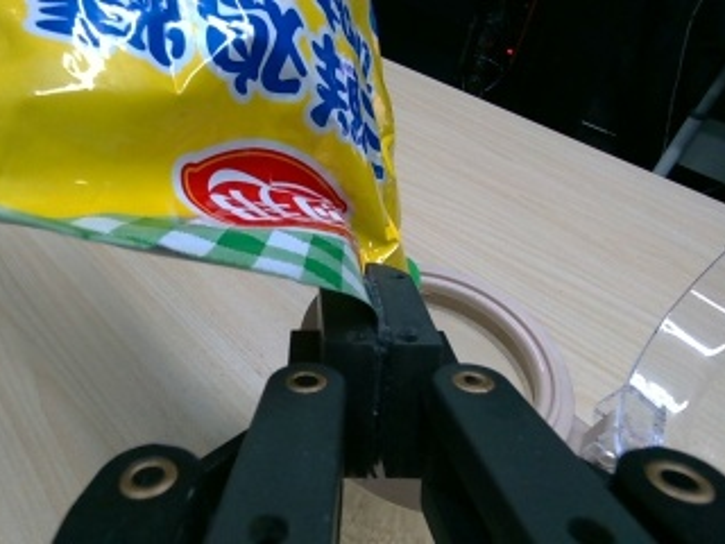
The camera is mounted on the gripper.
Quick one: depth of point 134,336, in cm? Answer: 24.0 cm
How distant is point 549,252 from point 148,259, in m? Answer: 0.275 m
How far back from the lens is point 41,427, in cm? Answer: 19.6 cm
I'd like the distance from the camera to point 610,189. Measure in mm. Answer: 469 mm
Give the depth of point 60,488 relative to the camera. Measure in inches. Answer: 7.1 in
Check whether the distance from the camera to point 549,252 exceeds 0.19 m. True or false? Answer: true
